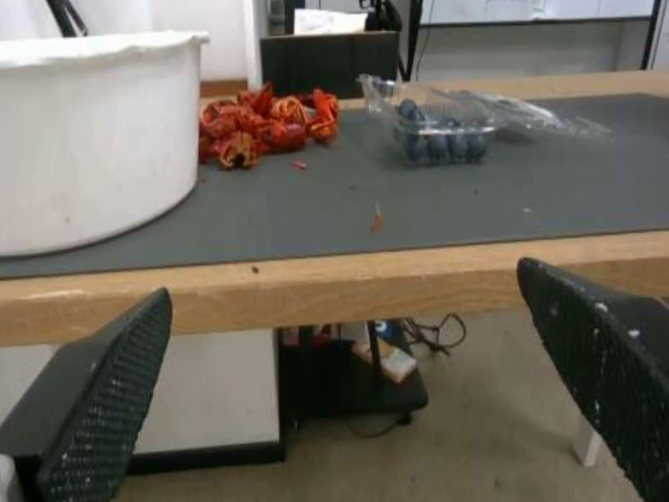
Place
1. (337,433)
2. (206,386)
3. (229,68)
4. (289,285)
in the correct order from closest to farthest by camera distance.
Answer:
(289,285) < (229,68) < (206,386) < (337,433)

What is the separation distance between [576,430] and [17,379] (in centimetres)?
155.2

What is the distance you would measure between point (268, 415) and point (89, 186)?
3.078 feet

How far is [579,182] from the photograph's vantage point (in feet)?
1.107

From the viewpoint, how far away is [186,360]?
103.2cm

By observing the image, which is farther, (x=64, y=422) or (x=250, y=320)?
(x=250, y=320)

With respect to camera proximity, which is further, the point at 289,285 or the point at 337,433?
the point at 337,433

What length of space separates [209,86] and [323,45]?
23.6cm

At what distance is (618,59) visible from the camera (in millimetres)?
3147

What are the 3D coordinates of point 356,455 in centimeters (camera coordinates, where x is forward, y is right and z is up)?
(117.9, 6.1, -43.1)

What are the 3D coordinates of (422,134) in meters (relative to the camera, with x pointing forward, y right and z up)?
(0.366, 0.076, 0.075)

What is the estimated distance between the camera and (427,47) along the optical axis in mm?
2924

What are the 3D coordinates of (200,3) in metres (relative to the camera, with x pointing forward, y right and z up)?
(0.747, -0.248, 0.341)

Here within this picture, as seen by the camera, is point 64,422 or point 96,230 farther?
point 96,230

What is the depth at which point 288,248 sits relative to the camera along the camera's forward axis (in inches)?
10.15

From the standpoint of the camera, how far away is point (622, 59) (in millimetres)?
3146

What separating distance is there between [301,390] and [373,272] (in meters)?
1.073

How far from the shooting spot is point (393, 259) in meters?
0.249

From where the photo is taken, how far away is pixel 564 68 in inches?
122.71

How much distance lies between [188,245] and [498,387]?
4.380 feet

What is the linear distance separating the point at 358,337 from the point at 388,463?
12.28 inches

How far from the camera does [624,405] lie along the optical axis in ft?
0.276

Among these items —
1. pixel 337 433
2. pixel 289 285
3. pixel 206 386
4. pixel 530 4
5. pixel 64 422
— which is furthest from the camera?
pixel 530 4
